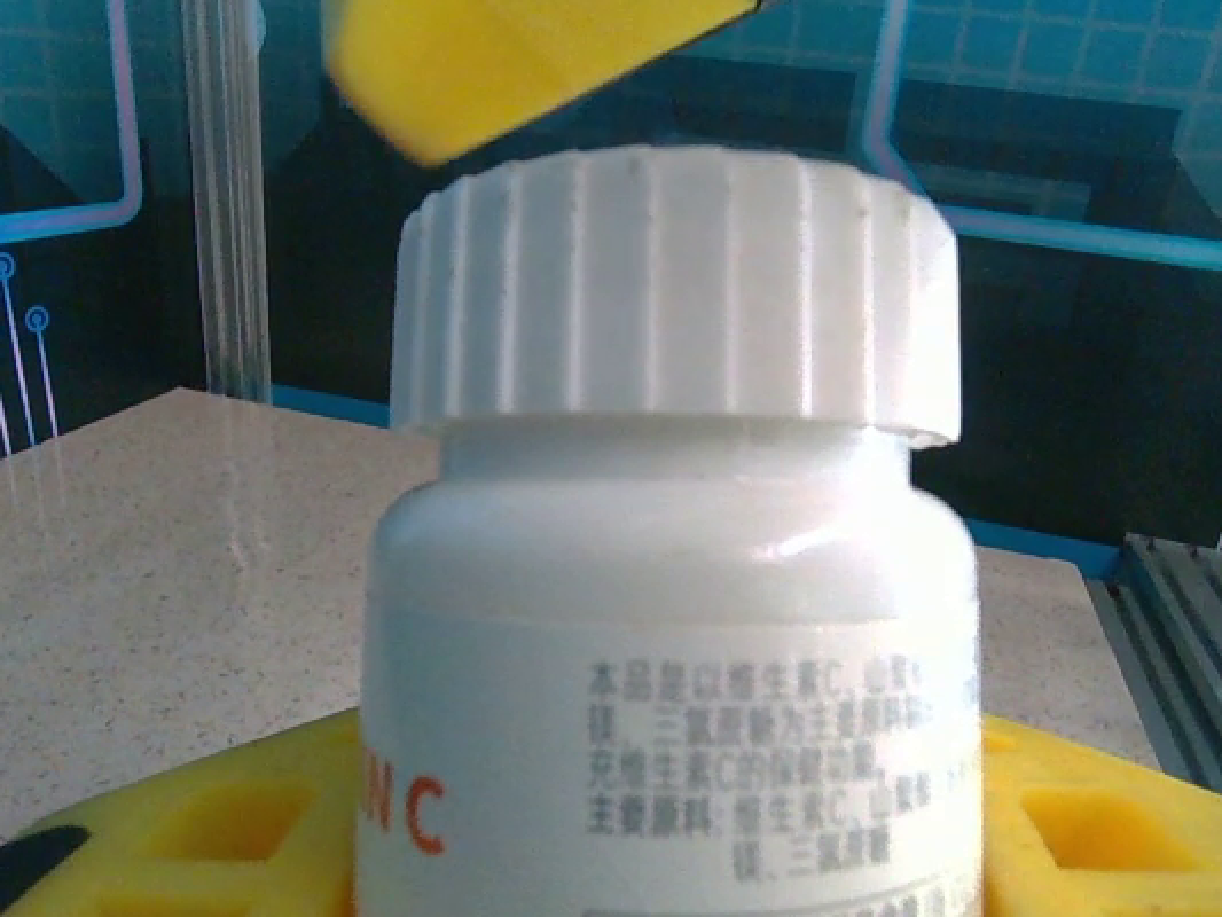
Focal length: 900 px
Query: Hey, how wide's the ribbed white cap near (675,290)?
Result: 15 millimeters
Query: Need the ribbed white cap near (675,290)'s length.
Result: 38 millimeters
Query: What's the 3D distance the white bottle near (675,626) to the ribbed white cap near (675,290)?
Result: 18 millimeters
